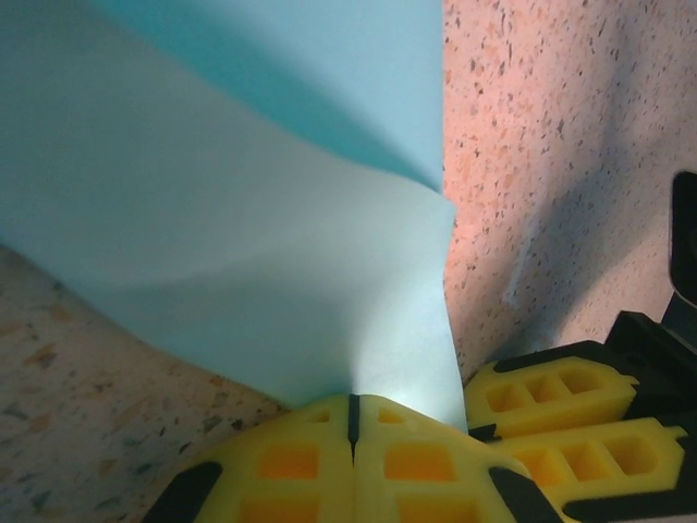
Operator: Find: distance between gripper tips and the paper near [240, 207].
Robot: 57 millimetres
